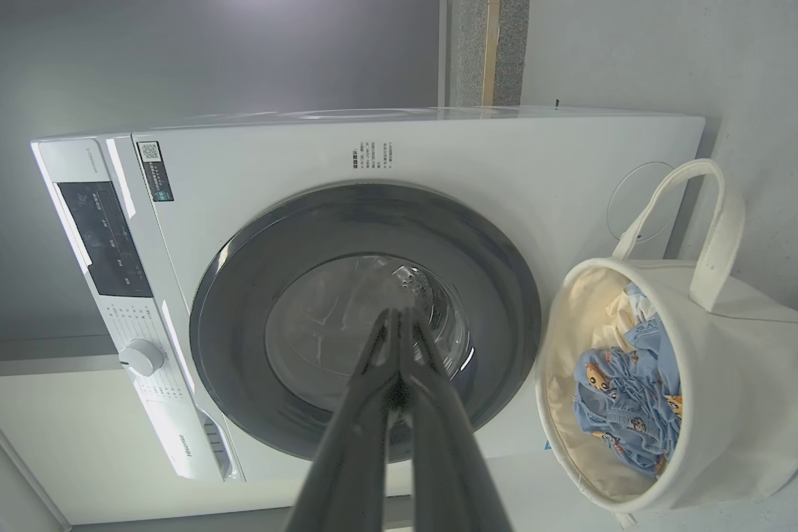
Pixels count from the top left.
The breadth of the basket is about 31.3 cm.
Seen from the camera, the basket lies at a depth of 31.6 cm.
